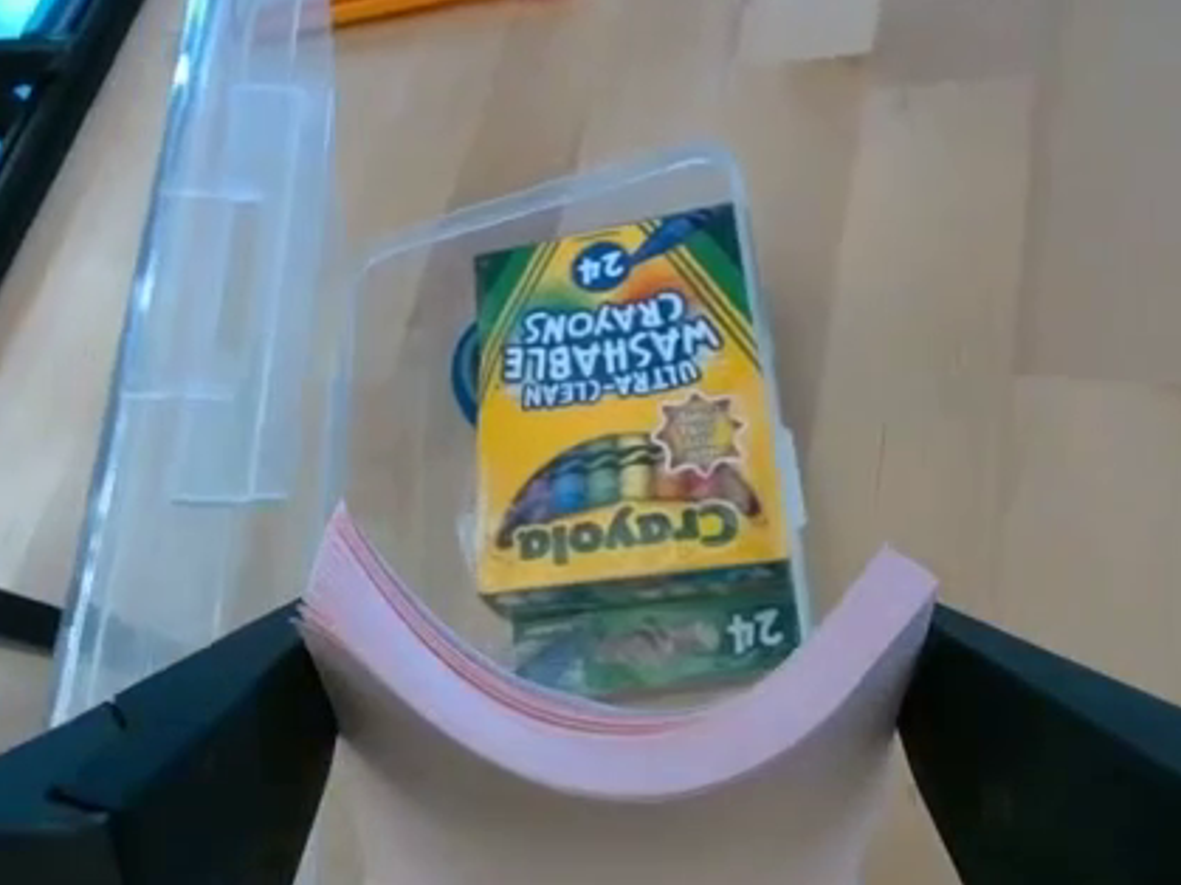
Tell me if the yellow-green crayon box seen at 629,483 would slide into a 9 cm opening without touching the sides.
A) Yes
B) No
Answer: A
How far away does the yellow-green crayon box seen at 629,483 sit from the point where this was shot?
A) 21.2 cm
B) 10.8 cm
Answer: A
